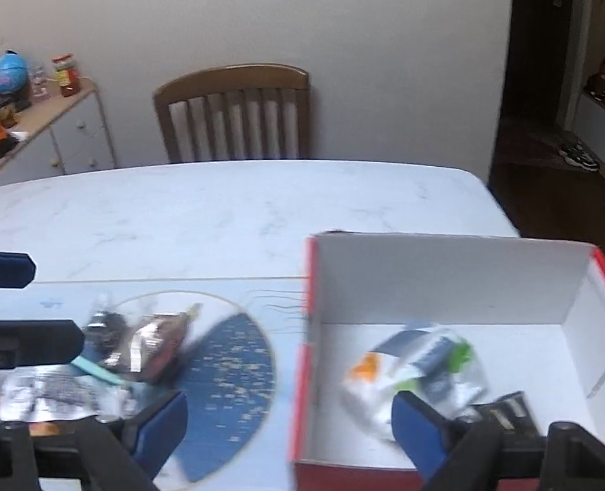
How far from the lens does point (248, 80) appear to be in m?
1.199

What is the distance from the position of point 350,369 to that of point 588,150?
288.6 cm

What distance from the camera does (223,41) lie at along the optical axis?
118.7 cm

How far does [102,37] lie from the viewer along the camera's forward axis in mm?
1161

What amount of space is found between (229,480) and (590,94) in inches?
121.94

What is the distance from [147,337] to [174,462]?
11.5 centimetres

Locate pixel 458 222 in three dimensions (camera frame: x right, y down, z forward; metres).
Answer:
(0.215, -0.035, 0.578)

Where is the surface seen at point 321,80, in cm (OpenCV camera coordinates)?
(5.8, -50.0, 125.9)

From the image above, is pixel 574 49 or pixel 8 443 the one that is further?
pixel 574 49

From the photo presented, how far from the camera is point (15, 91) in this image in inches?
44.84

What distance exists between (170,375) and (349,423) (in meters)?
0.177

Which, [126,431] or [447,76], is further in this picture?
[447,76]

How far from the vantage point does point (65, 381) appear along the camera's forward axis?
34.3 cm

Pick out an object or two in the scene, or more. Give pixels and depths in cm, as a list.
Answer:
- blue round mat (237, 365): 40.2 cm
- desk (196, 212): 62.1 cm

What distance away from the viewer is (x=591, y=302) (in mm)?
353

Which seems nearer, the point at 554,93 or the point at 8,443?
the point at 8,443

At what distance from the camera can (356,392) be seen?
33.6 cm

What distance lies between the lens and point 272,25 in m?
1.158
